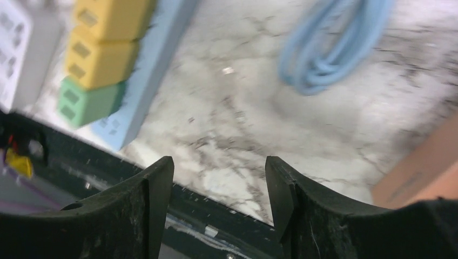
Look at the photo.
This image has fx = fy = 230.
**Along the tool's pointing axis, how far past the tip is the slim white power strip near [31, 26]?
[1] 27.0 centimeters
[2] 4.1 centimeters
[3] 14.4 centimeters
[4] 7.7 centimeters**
3

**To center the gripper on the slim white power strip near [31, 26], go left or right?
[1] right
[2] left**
2

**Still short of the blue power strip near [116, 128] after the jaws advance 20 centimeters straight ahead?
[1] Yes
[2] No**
2

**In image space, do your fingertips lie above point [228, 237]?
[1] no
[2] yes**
2

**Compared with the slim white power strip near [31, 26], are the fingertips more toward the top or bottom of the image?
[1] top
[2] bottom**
2

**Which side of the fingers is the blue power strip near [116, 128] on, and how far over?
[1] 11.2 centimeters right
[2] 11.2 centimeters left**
2

